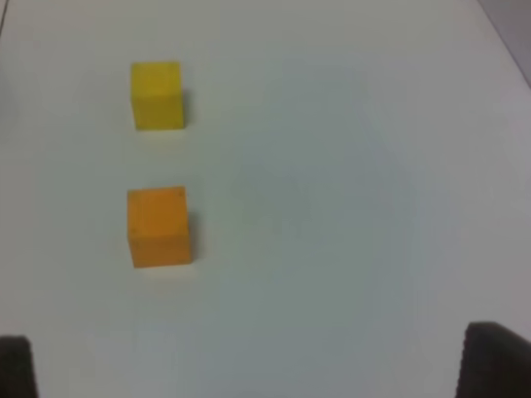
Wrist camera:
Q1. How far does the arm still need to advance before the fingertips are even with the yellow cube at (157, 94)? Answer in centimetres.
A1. About 36.4 cm

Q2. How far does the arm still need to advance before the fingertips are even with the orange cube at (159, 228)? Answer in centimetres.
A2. About 25.2 cm

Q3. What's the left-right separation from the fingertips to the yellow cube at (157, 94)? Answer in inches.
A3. 1.6 in left

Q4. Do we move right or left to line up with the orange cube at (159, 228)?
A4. Left

